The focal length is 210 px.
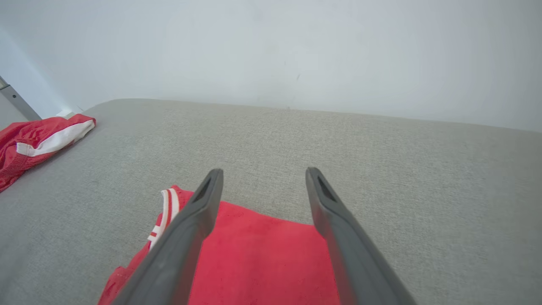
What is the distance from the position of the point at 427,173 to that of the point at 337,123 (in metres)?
0.153

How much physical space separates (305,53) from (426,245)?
17.56 inches

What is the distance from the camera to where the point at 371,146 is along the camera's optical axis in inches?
11.62

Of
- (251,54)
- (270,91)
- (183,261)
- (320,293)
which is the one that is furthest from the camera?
(270,91)

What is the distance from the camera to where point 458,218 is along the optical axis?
207mm

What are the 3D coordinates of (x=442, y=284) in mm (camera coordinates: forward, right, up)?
(170, 146, -100)

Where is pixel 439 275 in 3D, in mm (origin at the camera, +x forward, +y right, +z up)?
(175, 147, -94)

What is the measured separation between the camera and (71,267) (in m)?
0.224

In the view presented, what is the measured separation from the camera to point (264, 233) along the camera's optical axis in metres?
0.196

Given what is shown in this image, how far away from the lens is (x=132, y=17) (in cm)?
54.2

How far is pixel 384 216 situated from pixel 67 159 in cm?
51.4

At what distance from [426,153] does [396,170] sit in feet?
0.198

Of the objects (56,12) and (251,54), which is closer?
(251,54)

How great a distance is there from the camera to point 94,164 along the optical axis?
33.4 cm

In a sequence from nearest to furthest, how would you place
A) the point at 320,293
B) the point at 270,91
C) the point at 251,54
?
the point at 320,293
the point at 251,54
the point at 270,91

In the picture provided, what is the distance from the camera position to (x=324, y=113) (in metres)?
0.385

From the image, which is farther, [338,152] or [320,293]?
[338,152]

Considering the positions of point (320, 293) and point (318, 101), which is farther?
point (318, 101)

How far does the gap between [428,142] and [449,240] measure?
0.158 metres

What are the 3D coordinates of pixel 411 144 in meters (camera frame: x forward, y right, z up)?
(0.295, 0.201, 0.035)

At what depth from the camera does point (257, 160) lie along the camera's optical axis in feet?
0.968

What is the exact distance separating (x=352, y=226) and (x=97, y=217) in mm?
317

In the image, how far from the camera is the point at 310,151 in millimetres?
298
